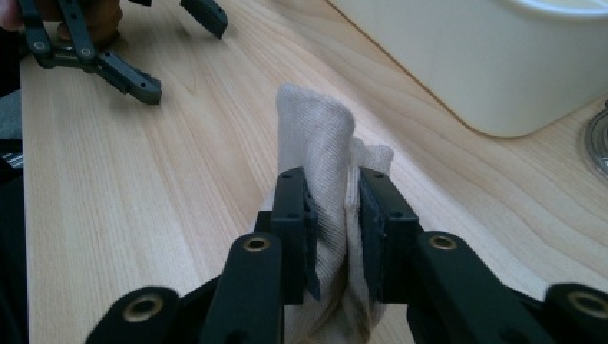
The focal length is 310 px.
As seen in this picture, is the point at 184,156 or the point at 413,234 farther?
the point at 184,156

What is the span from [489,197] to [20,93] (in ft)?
1.175

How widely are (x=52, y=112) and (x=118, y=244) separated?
0.146m

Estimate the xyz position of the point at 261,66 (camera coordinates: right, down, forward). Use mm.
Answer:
(-31, -79, 234)

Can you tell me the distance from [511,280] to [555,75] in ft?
0.288

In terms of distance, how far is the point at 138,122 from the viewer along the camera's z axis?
22.0 centimetres

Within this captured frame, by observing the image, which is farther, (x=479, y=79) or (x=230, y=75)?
(x=230, y=75)

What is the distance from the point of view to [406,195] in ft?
0.528

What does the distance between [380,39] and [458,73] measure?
0.074 meters

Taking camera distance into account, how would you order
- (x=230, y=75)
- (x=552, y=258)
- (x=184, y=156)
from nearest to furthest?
(x=552, y=258) < (x=184, y=156) < (x=230, y=75)

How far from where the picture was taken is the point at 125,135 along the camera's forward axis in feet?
0.705

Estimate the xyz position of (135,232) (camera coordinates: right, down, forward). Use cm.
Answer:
(-9.3, 3.4, 17.1)

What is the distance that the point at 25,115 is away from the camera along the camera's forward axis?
0.245 meters

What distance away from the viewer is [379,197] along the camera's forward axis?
0.263 ft

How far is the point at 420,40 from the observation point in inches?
6.88

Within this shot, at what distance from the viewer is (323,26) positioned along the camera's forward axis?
0.820 feet

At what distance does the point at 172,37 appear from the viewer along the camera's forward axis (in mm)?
274

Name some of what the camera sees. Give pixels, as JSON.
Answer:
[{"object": "bunched beige cloth", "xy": [320, 154]}]
